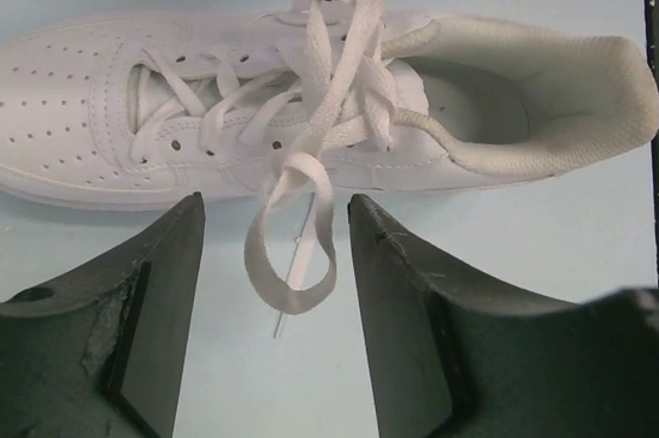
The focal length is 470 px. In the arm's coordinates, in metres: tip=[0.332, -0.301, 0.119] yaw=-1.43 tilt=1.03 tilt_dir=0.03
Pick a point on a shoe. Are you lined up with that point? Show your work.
Shoe: pixel (48, 118)
Going straight down, the gripper lands at: (241, 213)
Error right in the image: about -0.082 m
Error up in the image: about 0.036 m
Image right, in the arm's axes = (cos(yaw), sin(yaw)) = (cos(-1.43), sin(-1.43)) = (0.140, -0.990)
Image up, in the arm's axes = (-sin(yaw), cos(yaw)) = (0.990, 0.140)
Move = error right * image right + error up * image up = -0.082 * (0.140, -0.990) + 0.036 * (0.990, 0.140) = (0.024, 0.086) m
Goal = tip + move = (0.332, -0.301) + (0.024, 0.086) = (0.356, -0.215) m
Length of the move = sqrt(0.024^2 + 0.086^2) = 0.089 m
Lined up (within 0.02 m)? 0.089 >= 0.02, so no
